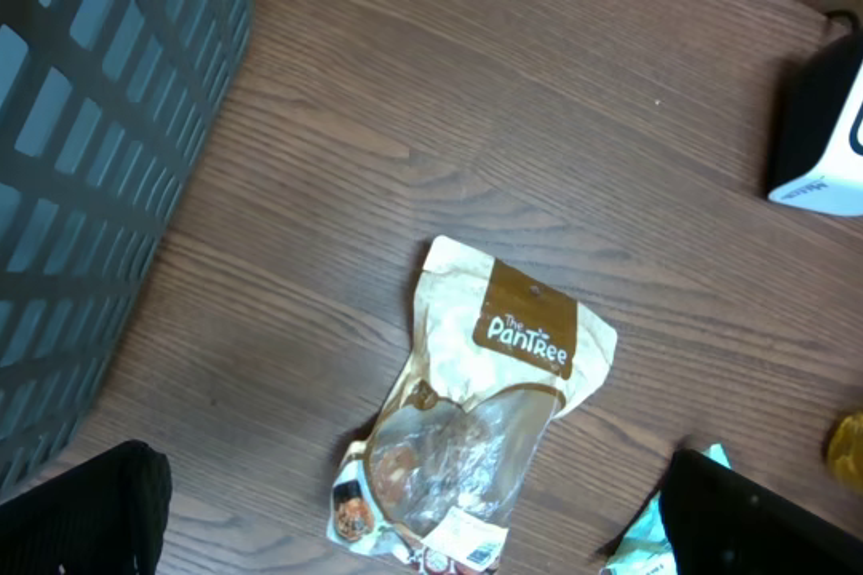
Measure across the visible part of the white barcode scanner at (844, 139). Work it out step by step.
Actual size ≈ 13.0 cm
Opposite edges: (844, 37), (844, 214)
Apparent size = 214 - 37 = 177 px
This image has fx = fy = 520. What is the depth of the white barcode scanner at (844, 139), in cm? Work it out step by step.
Distance from the camera = focal length × actual size / apparent size = 520 × 13.0 / 177 = 38.2 cm
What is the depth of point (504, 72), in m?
0.39
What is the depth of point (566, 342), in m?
0.34
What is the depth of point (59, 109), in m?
0.17
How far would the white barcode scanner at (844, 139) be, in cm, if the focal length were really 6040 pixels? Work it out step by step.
Distance from the camera = focal length × actual size / apparent size = 6040 × 13.0 / 177 = 443.6 cm
